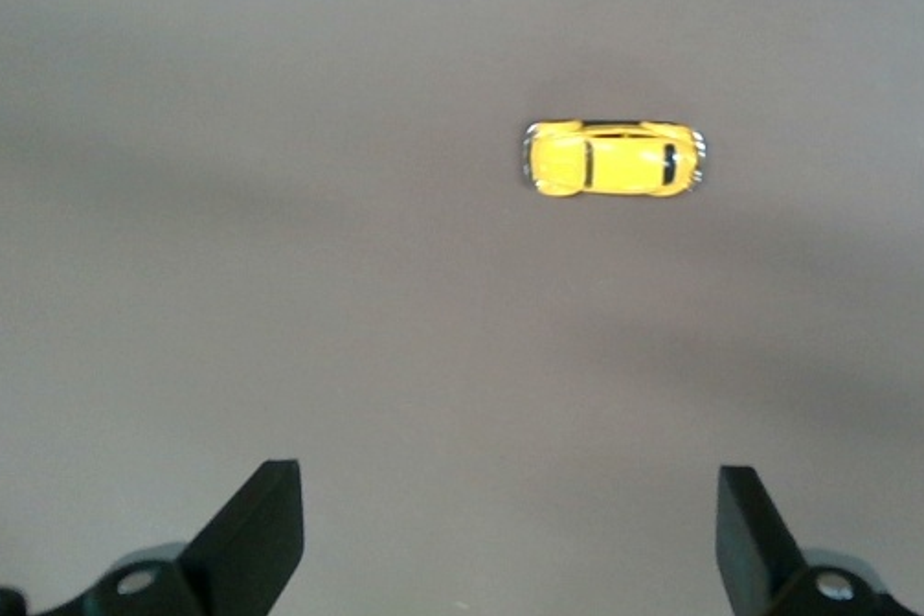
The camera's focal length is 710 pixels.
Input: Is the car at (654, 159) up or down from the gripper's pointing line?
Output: up
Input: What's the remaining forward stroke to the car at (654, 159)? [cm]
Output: roughly 27.8 centimeters
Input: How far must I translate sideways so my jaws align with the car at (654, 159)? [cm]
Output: 6.9 centimeters right
